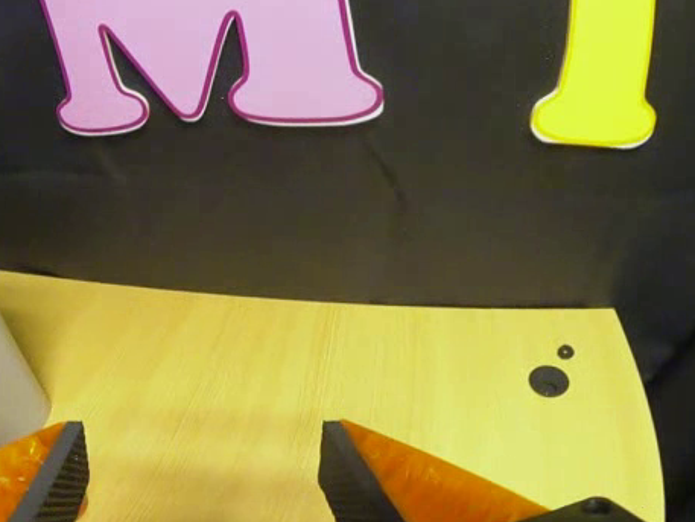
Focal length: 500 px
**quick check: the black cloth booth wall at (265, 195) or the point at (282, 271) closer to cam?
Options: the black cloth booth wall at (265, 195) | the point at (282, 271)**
the black cloth booth wall at (265, 195)

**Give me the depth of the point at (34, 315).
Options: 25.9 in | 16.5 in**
25.9 in

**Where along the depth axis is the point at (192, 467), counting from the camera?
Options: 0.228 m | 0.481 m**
0.481 m

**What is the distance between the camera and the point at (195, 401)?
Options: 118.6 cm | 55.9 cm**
55.9 cm

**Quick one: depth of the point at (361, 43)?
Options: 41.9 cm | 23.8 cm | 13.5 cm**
41.9 cm

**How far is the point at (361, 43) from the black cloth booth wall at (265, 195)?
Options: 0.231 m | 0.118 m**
0.231 m

